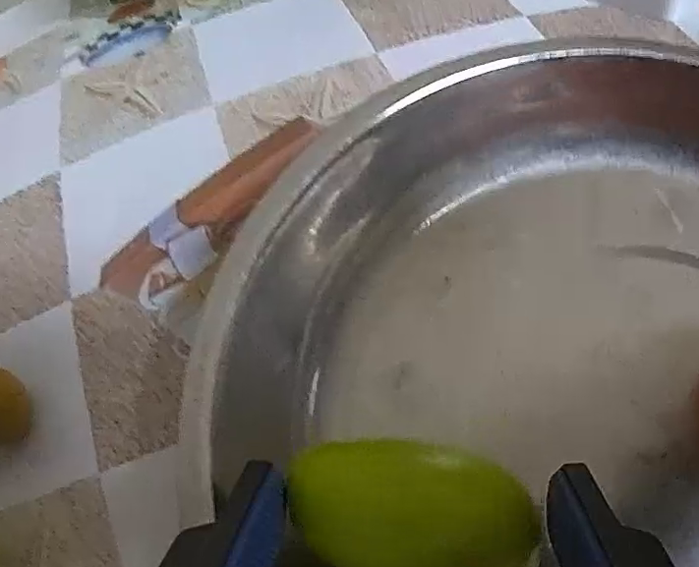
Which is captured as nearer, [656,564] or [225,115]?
[656,564]

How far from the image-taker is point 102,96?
0.24 meters

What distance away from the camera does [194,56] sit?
242 mm

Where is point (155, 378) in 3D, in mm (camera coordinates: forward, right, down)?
(172, -58, 28)

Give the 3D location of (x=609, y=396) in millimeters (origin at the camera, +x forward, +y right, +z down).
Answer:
(149, 69, 30)

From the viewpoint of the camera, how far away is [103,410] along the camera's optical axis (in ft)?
0.56

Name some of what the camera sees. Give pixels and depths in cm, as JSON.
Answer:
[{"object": "big steel bowl", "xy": [597, 174], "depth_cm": 18.1}, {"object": "table", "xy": [243, 95], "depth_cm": 22.4}]

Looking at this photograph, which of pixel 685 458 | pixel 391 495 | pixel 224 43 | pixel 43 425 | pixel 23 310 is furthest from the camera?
pixel 224 43

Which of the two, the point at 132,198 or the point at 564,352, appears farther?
the point at 132,198

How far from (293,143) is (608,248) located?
0.11 m

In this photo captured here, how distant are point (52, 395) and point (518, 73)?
6.94 inches

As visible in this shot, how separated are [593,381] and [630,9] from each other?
0.586 feet

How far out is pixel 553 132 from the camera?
181mm

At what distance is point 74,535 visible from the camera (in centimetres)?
15.1

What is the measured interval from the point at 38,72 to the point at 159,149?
4.37 inches

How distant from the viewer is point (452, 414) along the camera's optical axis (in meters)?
0.15

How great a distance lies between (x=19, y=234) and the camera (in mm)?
208

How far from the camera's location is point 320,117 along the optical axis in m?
0.21
